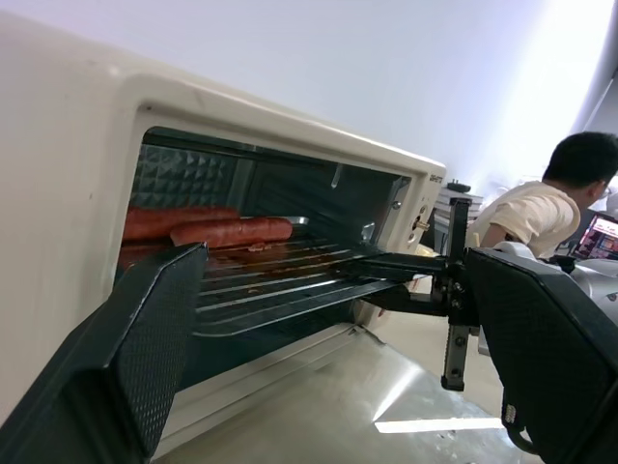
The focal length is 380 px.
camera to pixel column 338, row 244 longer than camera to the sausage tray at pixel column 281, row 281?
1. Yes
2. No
1. Yes
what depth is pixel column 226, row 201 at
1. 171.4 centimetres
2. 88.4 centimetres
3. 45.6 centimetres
3. 45.6 centimetres
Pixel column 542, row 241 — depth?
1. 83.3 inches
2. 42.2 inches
2. 42.2 inches
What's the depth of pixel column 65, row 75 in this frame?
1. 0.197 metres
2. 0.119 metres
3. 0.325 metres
2. 0.119 metres
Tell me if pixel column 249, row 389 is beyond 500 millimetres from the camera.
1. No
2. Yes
1. No
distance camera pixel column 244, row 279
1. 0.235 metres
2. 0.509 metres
1. 0.235 metres
